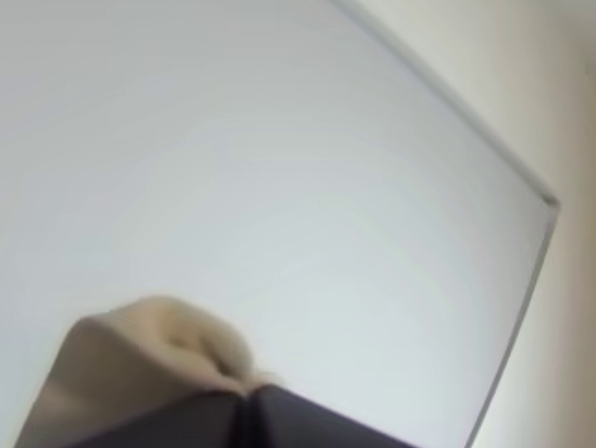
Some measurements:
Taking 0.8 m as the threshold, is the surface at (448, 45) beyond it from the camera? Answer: Yes
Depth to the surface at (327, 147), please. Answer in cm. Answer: Approx. 107.8 cm
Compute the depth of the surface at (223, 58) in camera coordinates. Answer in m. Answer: Approx. 0.965 m
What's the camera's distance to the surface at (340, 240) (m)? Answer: Approx. 1.100 m
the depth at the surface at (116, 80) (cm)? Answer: Approx. 87.3 cm
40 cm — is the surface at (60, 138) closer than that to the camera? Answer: No
